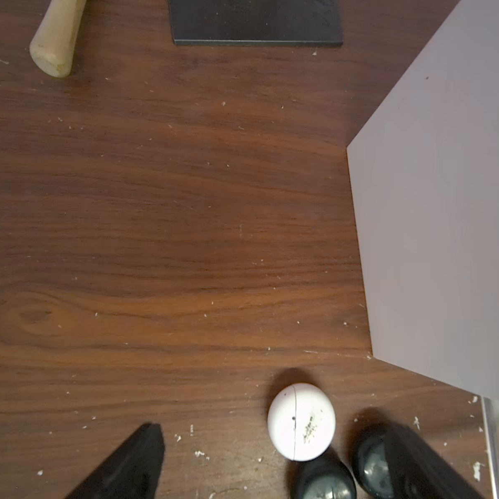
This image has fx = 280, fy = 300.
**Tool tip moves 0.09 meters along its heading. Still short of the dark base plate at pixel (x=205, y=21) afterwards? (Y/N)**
Y

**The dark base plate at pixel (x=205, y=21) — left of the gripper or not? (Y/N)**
Y

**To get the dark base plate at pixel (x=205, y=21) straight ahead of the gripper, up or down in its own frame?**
up

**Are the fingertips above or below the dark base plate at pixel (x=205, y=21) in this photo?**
below

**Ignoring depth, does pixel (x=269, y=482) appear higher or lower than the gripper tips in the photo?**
lower

